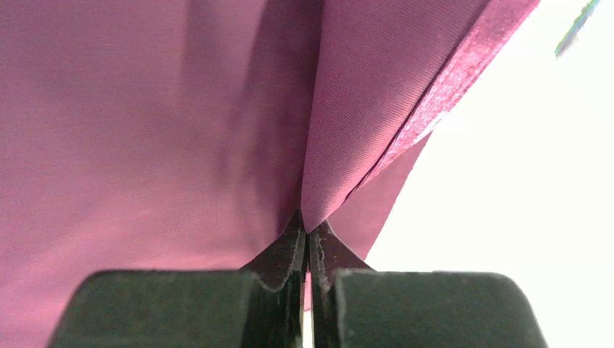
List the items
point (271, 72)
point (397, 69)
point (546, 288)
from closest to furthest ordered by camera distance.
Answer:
point (397, 69) < point (271, 72) < point (546, 288)

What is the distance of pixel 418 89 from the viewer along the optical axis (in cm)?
11.2

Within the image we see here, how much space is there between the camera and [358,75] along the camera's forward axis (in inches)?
4.63

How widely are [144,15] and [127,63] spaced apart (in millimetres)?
16

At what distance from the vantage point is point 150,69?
0.108 m

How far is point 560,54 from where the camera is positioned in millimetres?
294

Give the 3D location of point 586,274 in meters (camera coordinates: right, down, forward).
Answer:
(0.377, 0.132, 0.422)

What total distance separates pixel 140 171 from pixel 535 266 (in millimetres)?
551

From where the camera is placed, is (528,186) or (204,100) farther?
(528,186)

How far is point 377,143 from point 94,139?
10.4 centimetres

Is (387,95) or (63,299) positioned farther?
(63,299)

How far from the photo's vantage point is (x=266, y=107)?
143 mm

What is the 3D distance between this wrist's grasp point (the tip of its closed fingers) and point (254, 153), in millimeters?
41

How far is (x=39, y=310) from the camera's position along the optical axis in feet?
0.457

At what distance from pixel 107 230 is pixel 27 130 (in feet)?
0.173

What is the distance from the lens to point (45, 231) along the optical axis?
12.0 centimetres

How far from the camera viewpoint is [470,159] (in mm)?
329

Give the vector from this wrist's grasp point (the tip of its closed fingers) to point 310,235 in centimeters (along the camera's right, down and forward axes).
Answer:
(0.1, 0.2, -3.8)

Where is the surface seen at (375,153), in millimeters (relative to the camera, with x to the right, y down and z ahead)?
(26, -10, 125)

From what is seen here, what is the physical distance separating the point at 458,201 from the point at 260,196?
0.301 metres

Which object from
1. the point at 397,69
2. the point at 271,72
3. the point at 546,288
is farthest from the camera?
the point at 546,288

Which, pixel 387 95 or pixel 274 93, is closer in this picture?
pixel 387 95

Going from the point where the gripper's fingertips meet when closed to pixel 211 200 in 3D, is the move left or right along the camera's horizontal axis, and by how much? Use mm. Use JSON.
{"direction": "left", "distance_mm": 49}

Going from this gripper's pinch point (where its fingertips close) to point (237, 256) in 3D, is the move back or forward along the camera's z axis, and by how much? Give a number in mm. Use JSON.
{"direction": "forward", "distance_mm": 46}

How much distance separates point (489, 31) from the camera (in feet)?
0.340

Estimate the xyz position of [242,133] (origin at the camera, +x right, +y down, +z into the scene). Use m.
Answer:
(-0.031, -0.021, 0.145)
